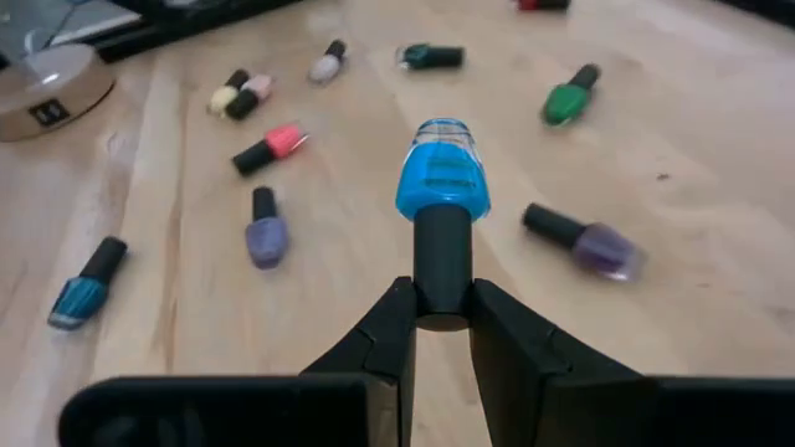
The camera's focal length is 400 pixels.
Q: If this photo were printed as a transparency, would the blue nail polish bottle near (x=81, y=299) appear on the left or right when viewed face-up?
A: left
Q: Scanning this image right to left, as in Arabic, would you reach the pale lilac nail polish bottle near (x=605, y=253) after or before the centre?
A: before
Q: Sorting the blue nail polish bottle near (x=81, y=299) and the pale lilac nail polish bottle near (x=605, y=253) by pixel x in ascending order, which comes first, the pale lilac nail polish bottle near (x=605, y=253) or the blue nail polish bottle near (x=81, y=299)?
A: the blue nail polish bottle
